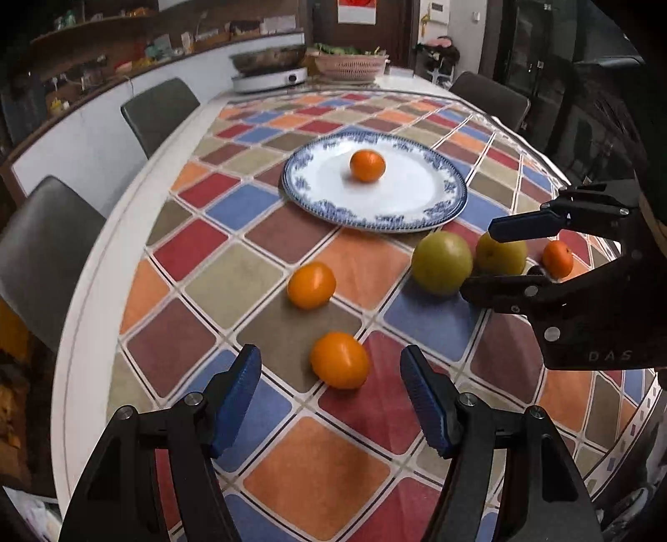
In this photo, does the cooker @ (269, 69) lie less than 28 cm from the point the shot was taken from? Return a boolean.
False
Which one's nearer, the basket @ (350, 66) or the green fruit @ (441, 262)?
The green fruit.
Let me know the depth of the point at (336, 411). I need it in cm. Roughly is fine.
15 cm.
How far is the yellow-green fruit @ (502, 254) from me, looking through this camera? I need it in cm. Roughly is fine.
17 cm.
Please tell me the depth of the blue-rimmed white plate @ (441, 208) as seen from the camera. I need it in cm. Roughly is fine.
24 cm.
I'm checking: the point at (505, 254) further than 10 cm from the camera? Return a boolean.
True
